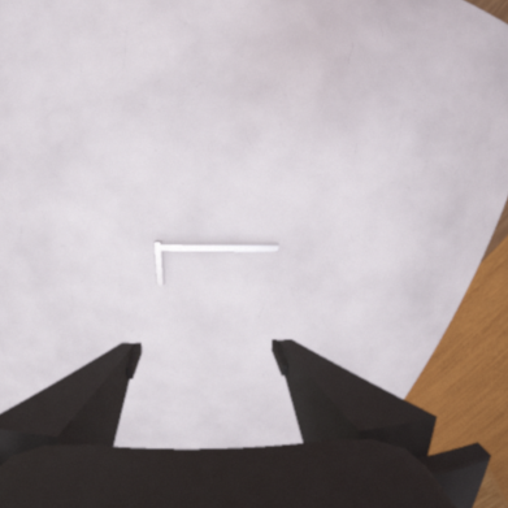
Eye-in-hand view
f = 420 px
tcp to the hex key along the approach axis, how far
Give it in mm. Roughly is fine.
151
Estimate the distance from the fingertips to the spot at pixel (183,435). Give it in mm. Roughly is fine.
270
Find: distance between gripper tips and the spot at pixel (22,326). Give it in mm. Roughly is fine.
255
